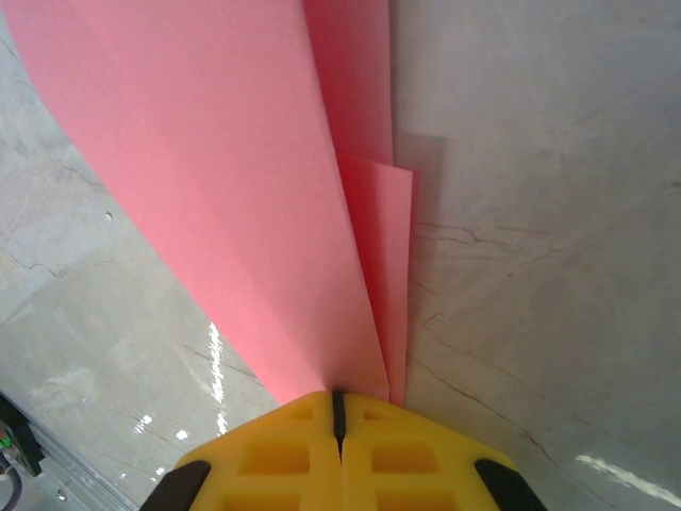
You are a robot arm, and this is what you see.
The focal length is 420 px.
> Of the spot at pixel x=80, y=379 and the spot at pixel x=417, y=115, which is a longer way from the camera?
the spot at pixel x=80, y=379
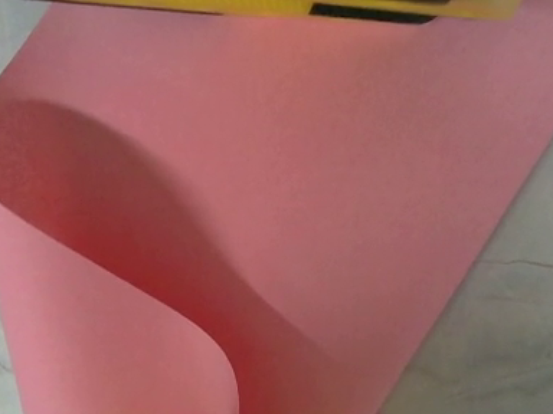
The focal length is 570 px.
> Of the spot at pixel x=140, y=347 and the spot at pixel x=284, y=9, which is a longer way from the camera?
the spot at pixel x=140, y=347
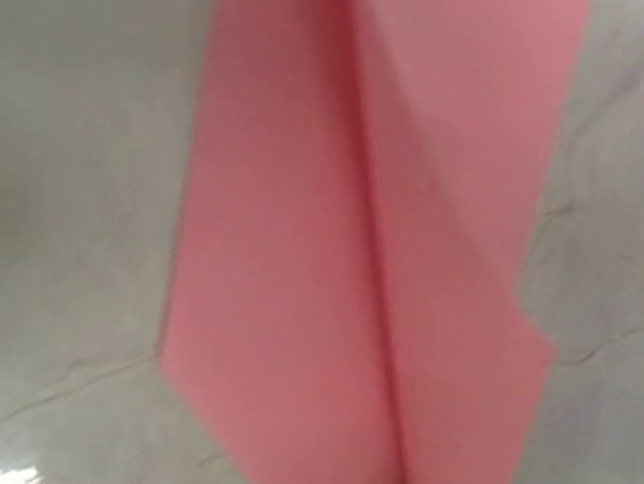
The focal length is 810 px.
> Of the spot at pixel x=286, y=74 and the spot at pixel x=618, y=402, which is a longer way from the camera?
the spot at pixel x=618, y=402
